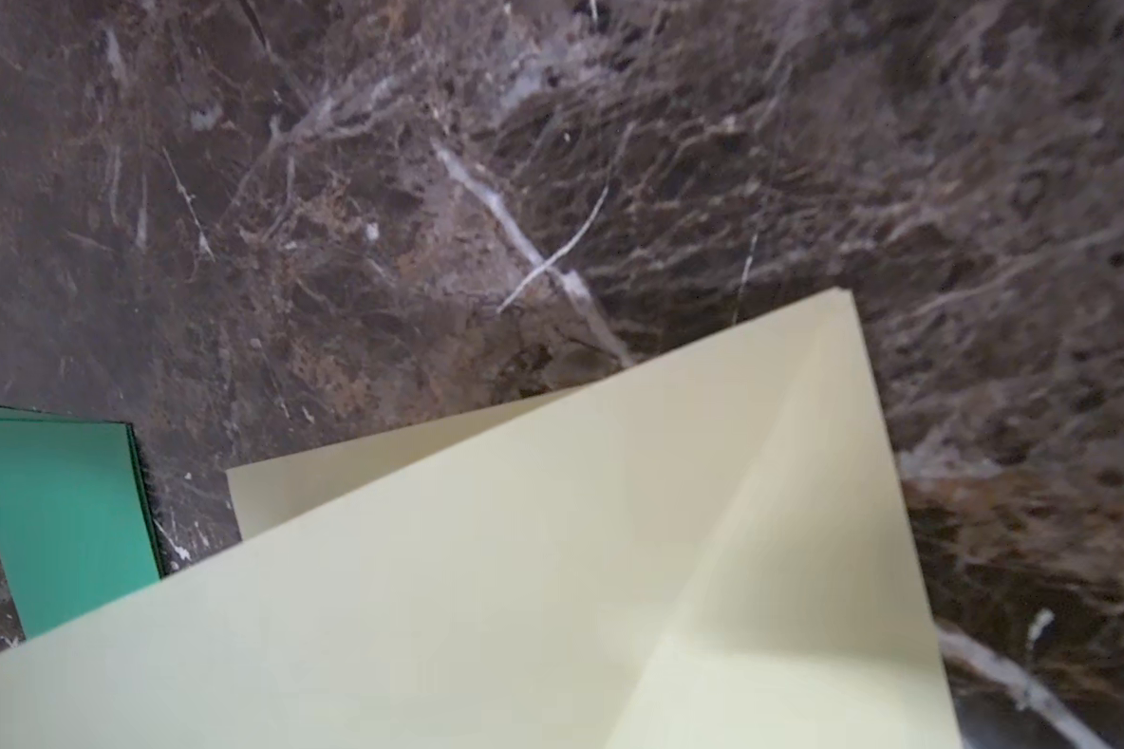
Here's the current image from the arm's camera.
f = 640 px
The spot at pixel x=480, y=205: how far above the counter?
Approx. 0.0 centimeters
